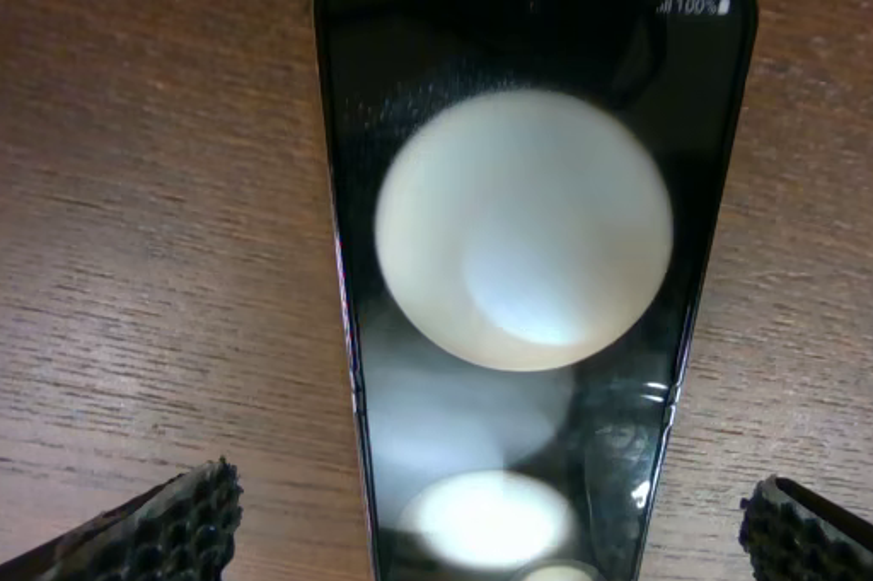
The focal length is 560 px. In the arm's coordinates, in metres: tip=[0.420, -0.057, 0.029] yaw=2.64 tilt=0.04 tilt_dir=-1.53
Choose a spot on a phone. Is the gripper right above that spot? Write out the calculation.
Phone: at (515, 414)
Going straight down, the gripper lands at: (502, 405)
Offset right in the picture ~ 0.003 m
Offset up in the picture ~ -0.003 m
Picture right, in the arm's axes = (cos(yaw), sin(yaw)) = (cos(2.64), sin(2.64)) = (-0.877, 0.481)
Picture up, in the arm's axes = (-sin(yaw), cos(yaw)) = (-0.481, -0.877)
Move = offset right * picture right + offset up * picture up = 0.003 * (-0.877, 0.481) + (-0.003) * (-0.481, -0.877) = (-0.001, 0.004) m
New position = tip + move = (0.420, -0.057) + (-0.001, 0.004) = (0.419, -0.053) m
Length of the move = sqrt((-0.001)**2 + 0.004**2) = 0.004 m
Lined up (within 0.02 m)? 0.004 < 0.02, so yes
